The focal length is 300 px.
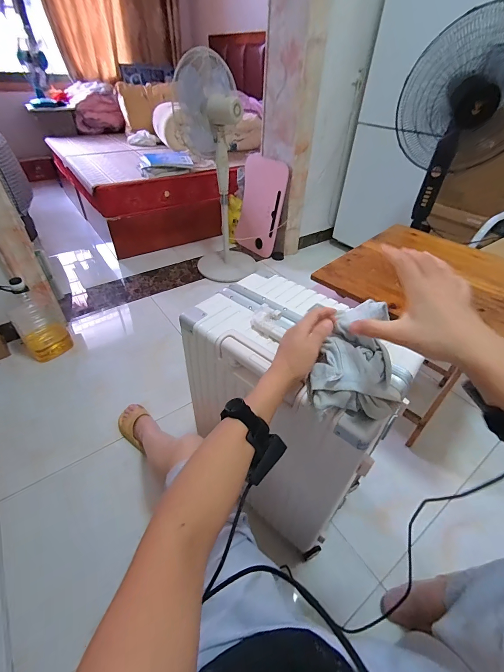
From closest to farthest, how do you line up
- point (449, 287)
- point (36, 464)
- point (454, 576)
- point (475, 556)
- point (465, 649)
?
1. point (449, 287)
2. point (465, 649)
3. point (454, 576)
4. point (475, 556)
5. point (36, 464)

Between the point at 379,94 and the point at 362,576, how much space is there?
90.46 inches

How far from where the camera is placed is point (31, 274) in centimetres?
128.5

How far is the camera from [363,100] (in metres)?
1.819

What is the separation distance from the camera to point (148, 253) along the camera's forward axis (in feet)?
6.887

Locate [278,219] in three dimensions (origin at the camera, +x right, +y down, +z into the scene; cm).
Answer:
(17.8, -78.2, 204.2)

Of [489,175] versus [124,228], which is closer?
[489,175]

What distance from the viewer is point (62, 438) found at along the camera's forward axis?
1.333 m

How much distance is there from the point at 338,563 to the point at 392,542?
0.571 ft

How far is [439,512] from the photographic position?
0.891m

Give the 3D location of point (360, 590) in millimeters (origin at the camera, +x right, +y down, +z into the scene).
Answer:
(290, 680, 809)

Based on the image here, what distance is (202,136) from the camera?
161.3cm

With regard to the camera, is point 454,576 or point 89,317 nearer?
point 454,576

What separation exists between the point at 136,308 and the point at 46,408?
65.9 cm

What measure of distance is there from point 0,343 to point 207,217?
143.4 centimetres

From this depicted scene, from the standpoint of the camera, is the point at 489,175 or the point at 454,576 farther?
the point at 489,175

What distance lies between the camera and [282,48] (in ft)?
5.308

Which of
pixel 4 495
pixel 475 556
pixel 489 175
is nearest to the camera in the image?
pixel 475 556

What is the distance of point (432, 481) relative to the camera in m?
0.999

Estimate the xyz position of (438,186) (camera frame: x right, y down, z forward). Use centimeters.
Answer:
(85.7, -68.6, 139.3)

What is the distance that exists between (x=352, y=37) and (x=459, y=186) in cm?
108.9

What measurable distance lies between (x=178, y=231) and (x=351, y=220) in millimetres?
1252

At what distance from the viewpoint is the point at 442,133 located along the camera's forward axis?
1237 millimetres
